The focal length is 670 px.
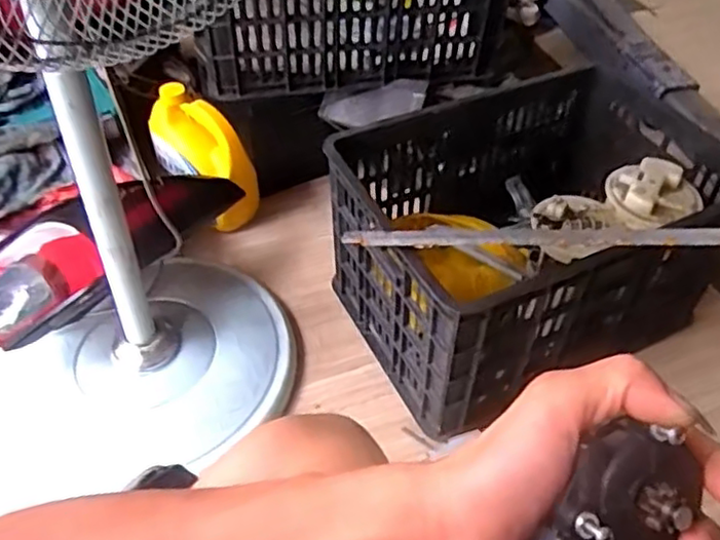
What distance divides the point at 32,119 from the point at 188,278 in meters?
0.337

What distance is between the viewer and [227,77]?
102.5 centimetres

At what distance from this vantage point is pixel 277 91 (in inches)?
42.02

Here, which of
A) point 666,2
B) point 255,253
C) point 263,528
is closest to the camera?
point 263,528

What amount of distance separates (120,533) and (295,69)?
863 millimetres

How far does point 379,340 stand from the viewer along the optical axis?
96.0 centimetres

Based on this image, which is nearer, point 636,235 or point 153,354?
point 636,235

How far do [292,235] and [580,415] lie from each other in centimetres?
90.3

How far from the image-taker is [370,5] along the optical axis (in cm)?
100.0

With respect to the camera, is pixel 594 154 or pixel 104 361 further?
pixel 594 154

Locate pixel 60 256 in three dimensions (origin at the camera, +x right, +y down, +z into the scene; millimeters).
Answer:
(-361, -17, 816)

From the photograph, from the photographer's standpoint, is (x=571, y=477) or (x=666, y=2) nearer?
(x=571, y=477)

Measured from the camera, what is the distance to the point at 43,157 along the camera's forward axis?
38.46 inches

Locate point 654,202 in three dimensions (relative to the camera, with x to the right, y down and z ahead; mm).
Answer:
(369, -84, 829)

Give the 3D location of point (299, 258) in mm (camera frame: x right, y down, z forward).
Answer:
(-99, -20, 1106)

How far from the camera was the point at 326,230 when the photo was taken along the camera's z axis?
1.140 metres

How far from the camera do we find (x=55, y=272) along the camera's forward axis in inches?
34.09

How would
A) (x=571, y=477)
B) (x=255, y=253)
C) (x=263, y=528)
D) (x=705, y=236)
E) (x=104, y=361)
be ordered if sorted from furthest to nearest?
1. (x=255, y=253)
2. (x=104, y=361)
3. (x=705, y=236)
4. (x=263, y=528)
5. (x=571, y=477)

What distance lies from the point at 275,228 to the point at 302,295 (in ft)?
0.521

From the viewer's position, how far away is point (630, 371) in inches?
10.46

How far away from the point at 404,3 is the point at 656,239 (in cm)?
54.5

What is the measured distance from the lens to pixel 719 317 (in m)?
1.032

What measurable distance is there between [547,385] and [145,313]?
0.682 metres
